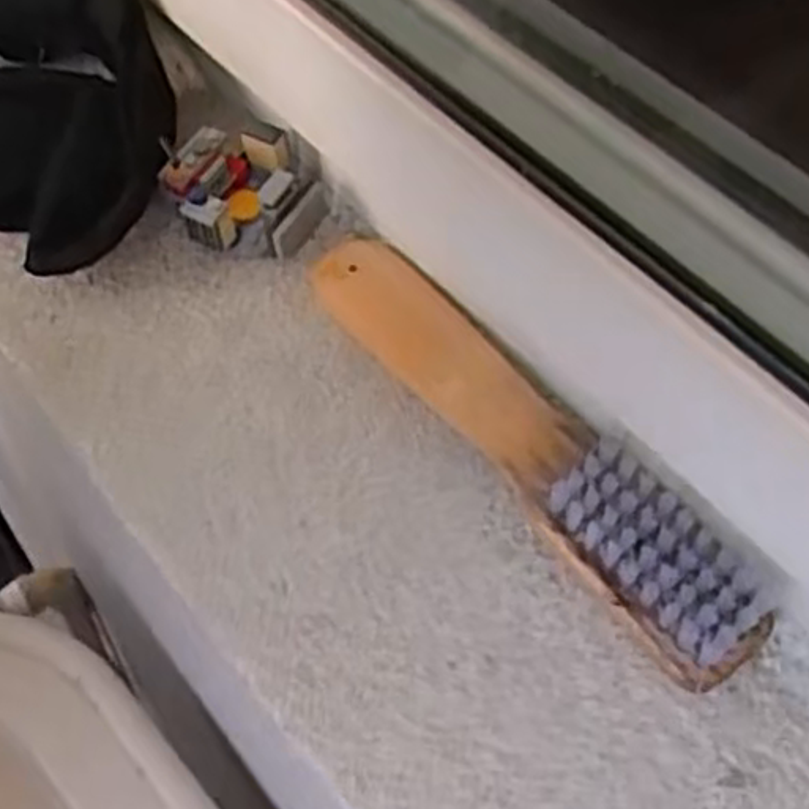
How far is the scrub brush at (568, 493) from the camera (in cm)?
37.8
